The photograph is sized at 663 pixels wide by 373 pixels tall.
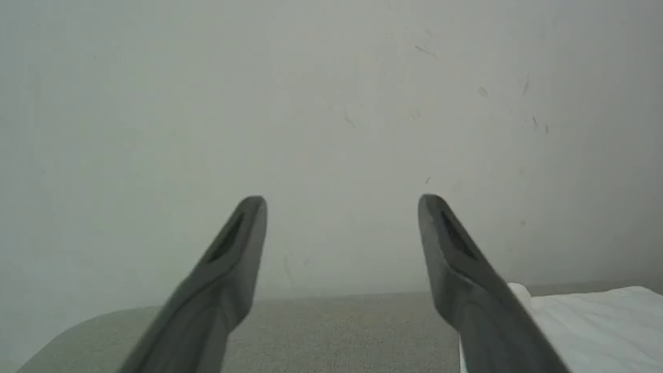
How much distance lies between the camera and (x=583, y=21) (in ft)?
1.593

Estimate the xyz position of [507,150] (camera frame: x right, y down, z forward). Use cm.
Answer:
(25.6, -5.1, 55.6)

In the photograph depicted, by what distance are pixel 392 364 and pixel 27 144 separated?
59.9 centimetres

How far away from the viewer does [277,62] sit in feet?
1.745

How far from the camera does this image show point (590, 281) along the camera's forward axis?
624mm

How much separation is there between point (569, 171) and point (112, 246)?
71.4 cm

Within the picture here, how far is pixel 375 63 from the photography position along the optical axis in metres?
0.524

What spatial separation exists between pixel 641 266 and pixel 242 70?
69.1cm

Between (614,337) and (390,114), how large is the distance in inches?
14.32

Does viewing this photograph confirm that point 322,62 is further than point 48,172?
No

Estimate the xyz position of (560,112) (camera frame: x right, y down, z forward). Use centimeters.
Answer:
(32.6, -10.4, 53.2)

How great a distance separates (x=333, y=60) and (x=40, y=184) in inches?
19.15

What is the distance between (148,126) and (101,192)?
13.5 centimetres

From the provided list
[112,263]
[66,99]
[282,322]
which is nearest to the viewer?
[282,322]

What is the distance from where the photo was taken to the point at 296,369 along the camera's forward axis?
1.332 ft

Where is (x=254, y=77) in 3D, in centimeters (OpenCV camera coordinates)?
(-10.7, -15.1, 54.1)

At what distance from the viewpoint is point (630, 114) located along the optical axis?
20.71 inches

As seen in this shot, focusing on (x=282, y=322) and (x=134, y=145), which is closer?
(x=282, y=322)

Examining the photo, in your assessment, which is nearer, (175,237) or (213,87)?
(213,87)

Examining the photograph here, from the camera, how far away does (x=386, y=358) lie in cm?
40.7

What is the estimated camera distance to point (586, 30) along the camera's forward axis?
49.0 cm

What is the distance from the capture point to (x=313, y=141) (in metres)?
0.569

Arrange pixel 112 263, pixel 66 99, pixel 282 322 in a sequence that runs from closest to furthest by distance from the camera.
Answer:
pixel 282 322, pixel 66 99, pixel 112 263
